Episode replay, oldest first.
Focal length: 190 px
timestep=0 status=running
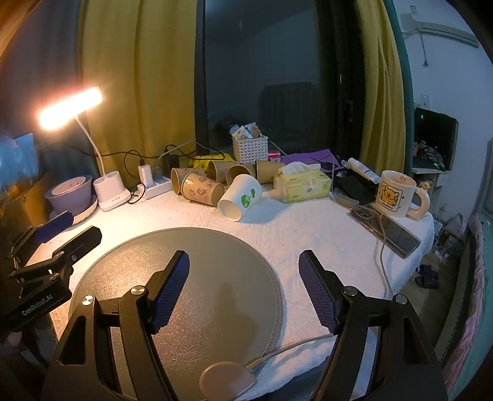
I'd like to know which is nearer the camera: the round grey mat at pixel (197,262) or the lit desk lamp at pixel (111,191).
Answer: Between the round grey mat at pixel (197,262) and the lit desk lamp at pixel (111,191), the one that comes first in depth is the round grey mat.
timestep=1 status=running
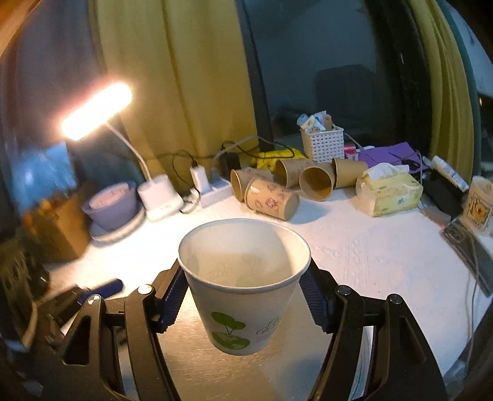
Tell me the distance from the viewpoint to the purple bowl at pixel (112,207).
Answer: The purple bowl at pixel (112,207) has a depth from the camera of 36.1 cm.
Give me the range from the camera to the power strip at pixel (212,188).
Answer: Looking through the camera, the power strip at pixel (212,188) is about 46.8 cm away.
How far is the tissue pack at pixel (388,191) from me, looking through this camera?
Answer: The distance from the camera to the tissue pack at pixel (388,191) is 25.9 cm.
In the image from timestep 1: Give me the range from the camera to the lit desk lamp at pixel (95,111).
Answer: The distance from the camera to the lit desk lamp at pixel (95,111) is 23.5 cm.
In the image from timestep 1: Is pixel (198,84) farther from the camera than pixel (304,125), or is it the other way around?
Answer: Of pixel (198,84) and pixel (304,125), the camera is farther from pixel (304,125).
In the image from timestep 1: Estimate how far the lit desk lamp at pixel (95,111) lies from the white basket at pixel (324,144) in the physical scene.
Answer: The white basket at pixel (324,144) and the lit desk lamp at pixel (95,111) sit about 50.4 cm from each other.
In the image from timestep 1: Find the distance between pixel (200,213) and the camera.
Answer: The depth at pixel (200,213) is 43.0 cm.
